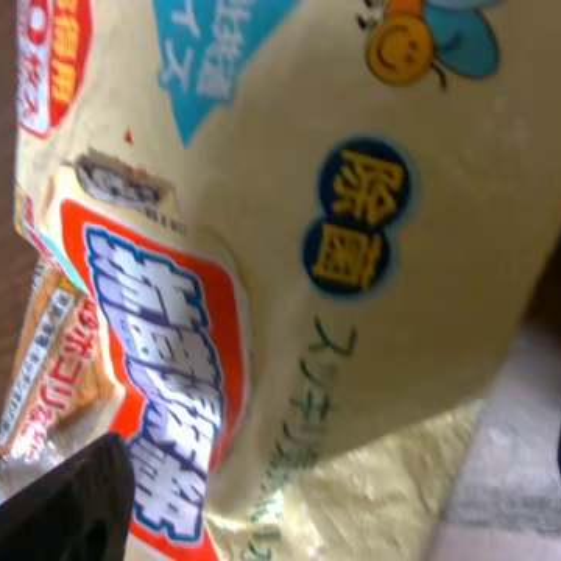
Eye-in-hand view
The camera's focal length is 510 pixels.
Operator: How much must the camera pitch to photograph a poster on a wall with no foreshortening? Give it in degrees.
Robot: About 53°.
